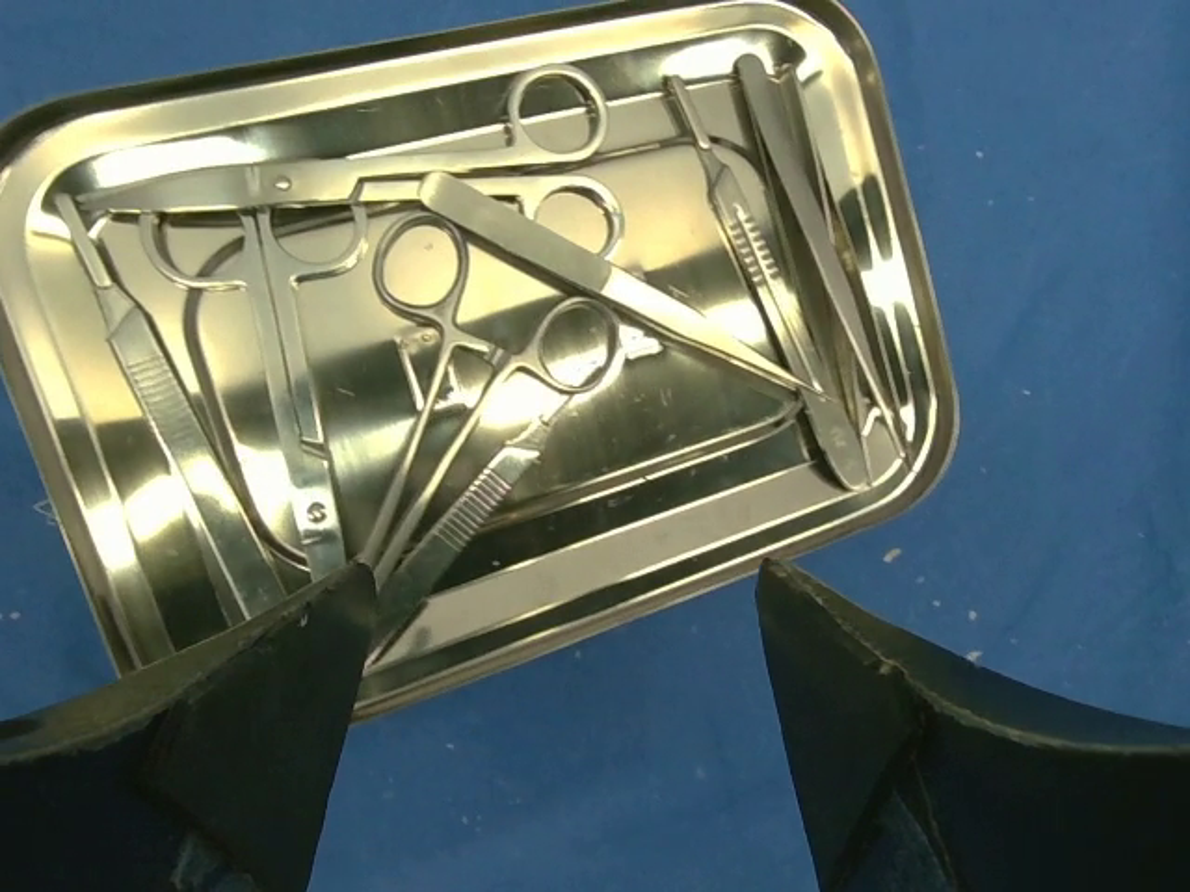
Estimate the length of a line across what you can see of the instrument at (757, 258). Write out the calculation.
Real size ≈ 13.5 cm
Endpoints: (675, 77), (861, 487)
Apparent size = √((861 - 675)² + (487 - 77)²) = 450 px
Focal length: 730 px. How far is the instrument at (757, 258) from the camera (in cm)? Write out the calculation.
Depth = focal length · real size / apparent size = 730 · 13.5 / 450 = 21.9 cm
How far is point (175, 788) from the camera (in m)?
0.08
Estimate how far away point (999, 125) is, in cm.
24.0
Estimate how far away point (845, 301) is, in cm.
22.0
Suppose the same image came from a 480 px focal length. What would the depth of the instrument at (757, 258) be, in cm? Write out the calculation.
Depth = focal length · real size / apparent size = 480 · 13.5 / 450 = 14.4 cm
